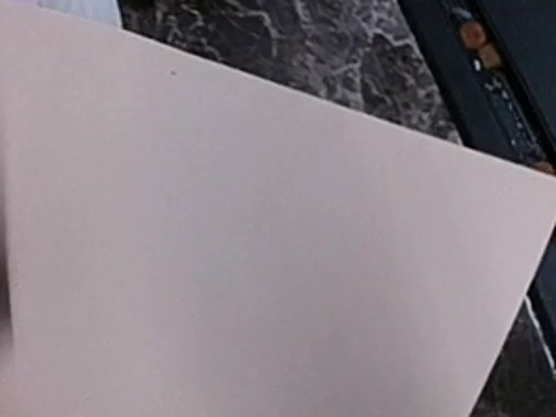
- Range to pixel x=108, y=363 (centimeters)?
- around 18.0 cm
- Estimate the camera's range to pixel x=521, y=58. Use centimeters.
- around 15.0 cm
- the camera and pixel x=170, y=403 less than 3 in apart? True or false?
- false
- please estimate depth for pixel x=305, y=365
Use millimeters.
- around 153 mm
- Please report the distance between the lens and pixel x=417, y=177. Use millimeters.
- around 154 mm
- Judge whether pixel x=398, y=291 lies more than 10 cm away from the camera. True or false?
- true
